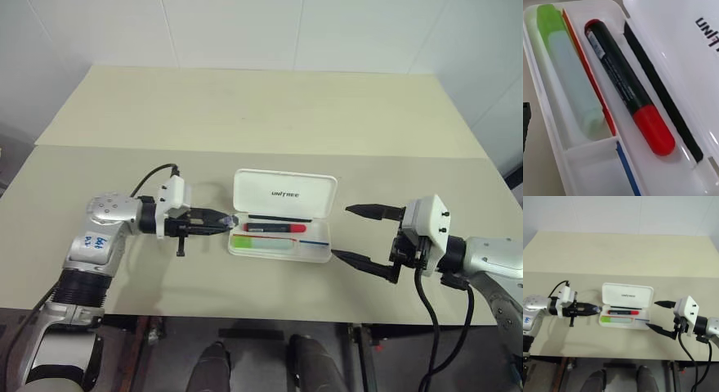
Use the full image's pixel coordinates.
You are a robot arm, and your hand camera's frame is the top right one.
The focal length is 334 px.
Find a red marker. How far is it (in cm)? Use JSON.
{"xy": [629, 85], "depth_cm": 24.2}
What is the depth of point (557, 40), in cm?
25.4
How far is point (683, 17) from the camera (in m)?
0.275
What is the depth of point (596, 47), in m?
0.263
